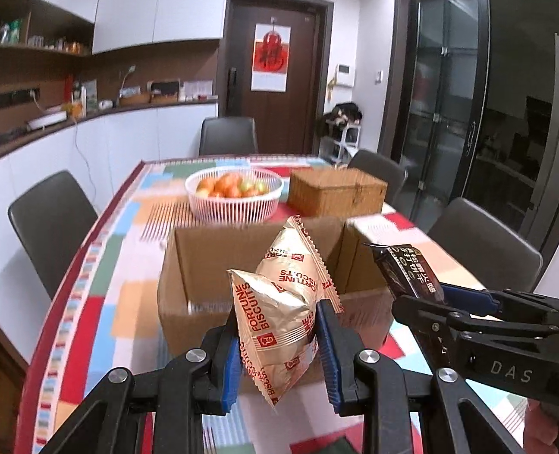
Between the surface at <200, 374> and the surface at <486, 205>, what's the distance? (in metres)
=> Approximately 3.576 metres
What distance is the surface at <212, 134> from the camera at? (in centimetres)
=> Approximately 165.5 centimetres
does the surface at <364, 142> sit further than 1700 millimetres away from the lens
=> Yep
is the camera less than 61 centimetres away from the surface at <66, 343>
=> Yep
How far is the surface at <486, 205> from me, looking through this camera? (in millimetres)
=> Approximately 2531 millimetres
